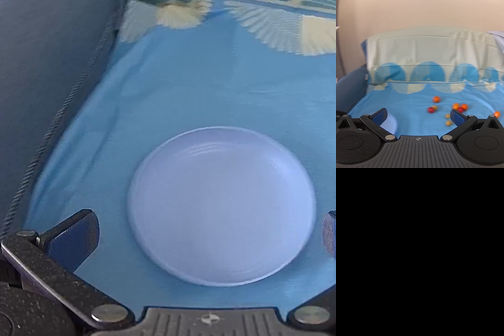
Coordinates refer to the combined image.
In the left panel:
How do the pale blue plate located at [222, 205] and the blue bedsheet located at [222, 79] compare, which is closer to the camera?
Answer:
the pale blue plate
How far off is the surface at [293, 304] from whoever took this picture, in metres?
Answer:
0.303 m
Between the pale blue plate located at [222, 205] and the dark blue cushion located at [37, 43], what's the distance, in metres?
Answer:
0.291 m
